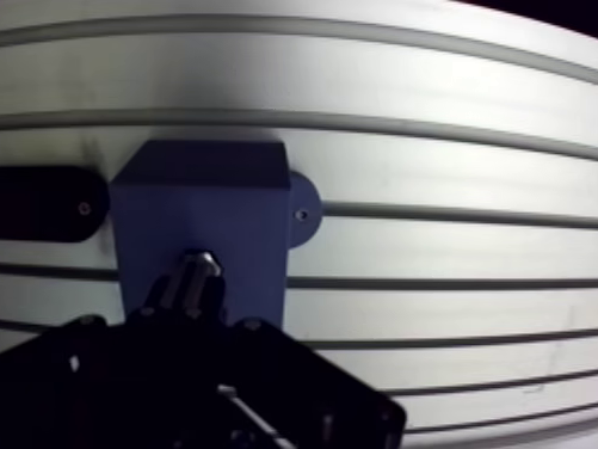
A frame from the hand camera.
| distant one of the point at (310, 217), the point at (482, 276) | The point at (482, 276). |
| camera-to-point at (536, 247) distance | 28.2 cm. |
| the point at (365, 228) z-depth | 26.7 cm. |
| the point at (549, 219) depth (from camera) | 27.9 cm. |
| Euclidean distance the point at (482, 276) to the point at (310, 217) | 12.8 cm. |
